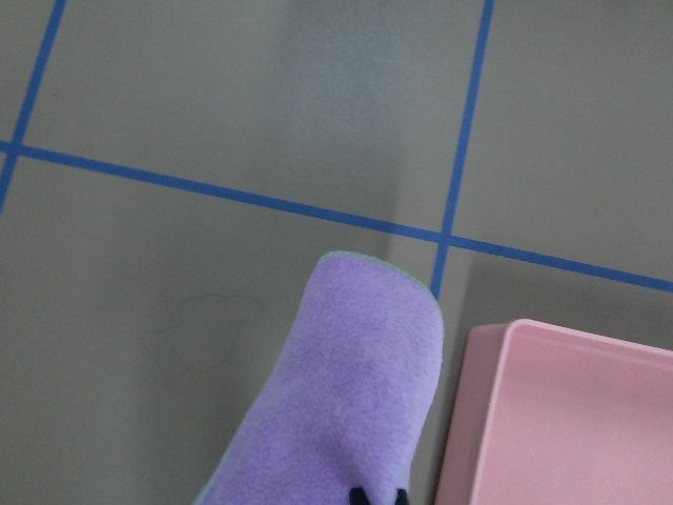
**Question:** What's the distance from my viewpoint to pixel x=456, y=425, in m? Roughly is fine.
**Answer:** approx. 0.42 m

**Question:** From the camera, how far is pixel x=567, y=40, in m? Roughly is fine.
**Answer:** approx. 0.49 m

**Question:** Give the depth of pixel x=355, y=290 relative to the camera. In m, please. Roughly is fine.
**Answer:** approx. 0.25 m

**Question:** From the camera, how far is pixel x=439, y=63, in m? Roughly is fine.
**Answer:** approx. 0.47 m

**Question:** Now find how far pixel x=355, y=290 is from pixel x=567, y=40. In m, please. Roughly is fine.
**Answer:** approx. 0.40 m

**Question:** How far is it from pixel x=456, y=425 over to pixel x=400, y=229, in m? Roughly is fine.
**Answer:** approx. 0.18 m

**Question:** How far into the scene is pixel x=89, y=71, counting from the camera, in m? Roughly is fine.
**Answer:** approx. 0.45 m

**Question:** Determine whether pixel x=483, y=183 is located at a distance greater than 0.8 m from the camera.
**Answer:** no

